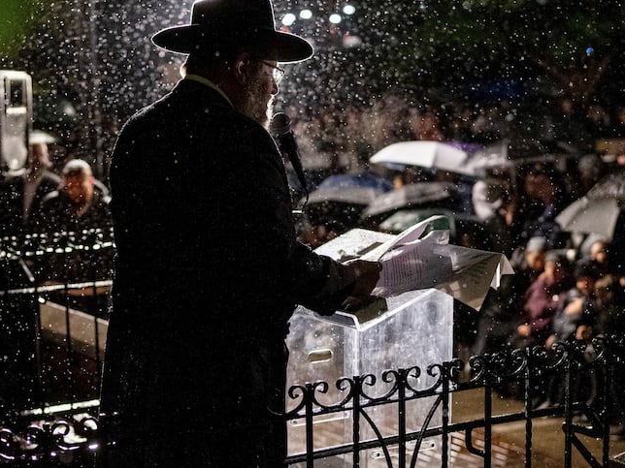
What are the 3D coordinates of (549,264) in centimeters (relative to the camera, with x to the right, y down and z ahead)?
(189, 26, 964)

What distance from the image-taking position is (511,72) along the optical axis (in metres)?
29.8

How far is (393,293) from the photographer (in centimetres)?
362

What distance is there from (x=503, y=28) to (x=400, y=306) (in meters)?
19.1

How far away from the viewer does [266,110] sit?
12.0 feet

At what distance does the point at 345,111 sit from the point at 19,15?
10.3 meters

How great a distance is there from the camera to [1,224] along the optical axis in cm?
1213

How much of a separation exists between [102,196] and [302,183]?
8.74 m

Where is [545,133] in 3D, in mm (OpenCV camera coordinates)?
(3094, -1326, 16243)

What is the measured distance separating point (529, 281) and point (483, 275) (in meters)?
6.75

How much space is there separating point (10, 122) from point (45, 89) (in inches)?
372

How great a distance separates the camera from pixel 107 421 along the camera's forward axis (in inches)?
127

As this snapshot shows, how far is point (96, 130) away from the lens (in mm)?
13040

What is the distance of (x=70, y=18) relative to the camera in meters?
16.8

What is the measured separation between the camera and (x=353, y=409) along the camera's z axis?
359cm

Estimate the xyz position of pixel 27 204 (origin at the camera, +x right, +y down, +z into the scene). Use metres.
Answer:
(-3.20, -0.34, 12.66)

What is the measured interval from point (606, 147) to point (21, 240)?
13812 mm

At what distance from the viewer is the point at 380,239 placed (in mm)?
4052
